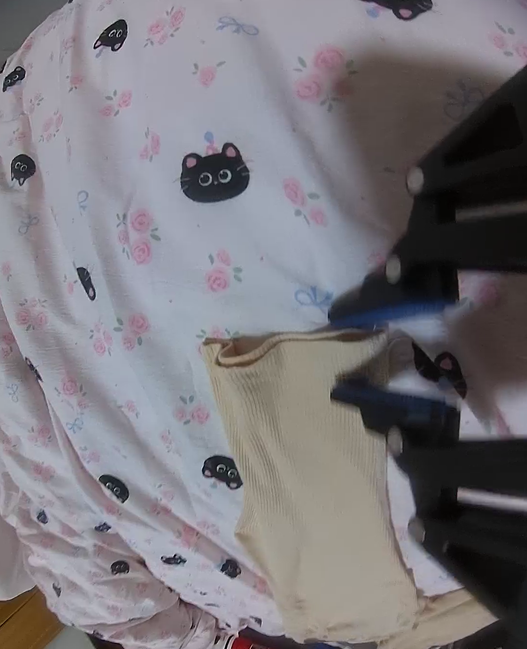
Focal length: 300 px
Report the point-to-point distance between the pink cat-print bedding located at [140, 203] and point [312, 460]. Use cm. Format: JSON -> {"result_cm": 16.8}
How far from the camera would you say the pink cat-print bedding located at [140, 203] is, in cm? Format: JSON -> {"result_cm": 13.6}
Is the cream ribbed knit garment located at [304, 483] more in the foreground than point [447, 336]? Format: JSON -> {"result": false}
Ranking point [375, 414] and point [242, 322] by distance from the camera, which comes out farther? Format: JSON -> {"result": "point [242, 322]"}
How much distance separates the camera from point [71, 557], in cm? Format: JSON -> {"result_cm": 25.0}
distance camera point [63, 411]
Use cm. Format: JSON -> {"result_cm": 20.0}
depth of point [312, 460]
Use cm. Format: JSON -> {"result_cm": 15.4}
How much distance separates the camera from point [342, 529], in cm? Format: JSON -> {"result_cm": 15.8}
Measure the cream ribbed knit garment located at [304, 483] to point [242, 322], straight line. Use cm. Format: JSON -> {"result_cm": 10.6}
